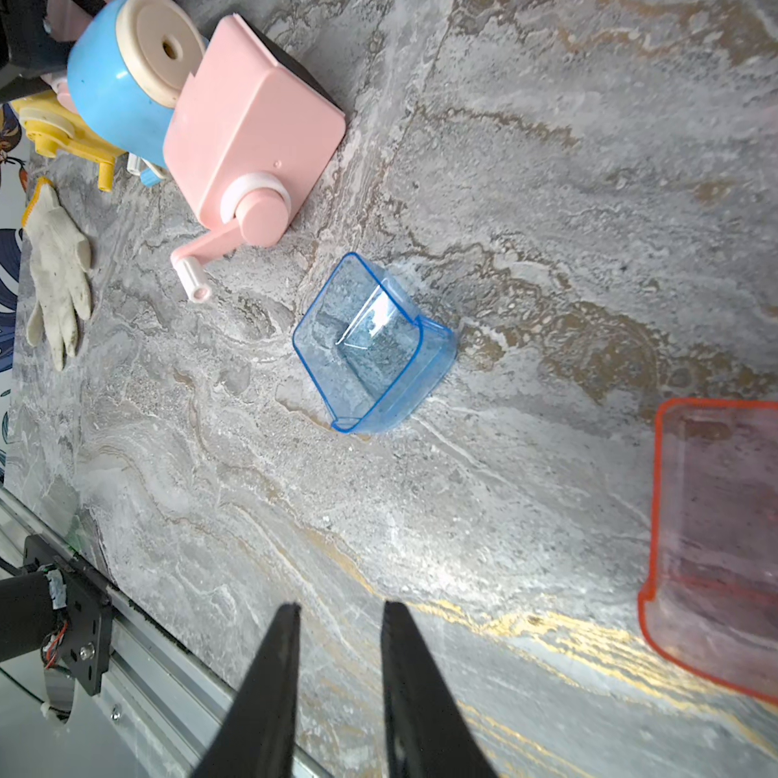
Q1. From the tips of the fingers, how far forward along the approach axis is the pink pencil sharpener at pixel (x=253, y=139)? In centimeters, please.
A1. Something like 15.8 cm.

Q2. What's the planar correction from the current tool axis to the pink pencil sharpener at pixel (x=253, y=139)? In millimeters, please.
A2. You'd move 43 mm left and 91 mm up.

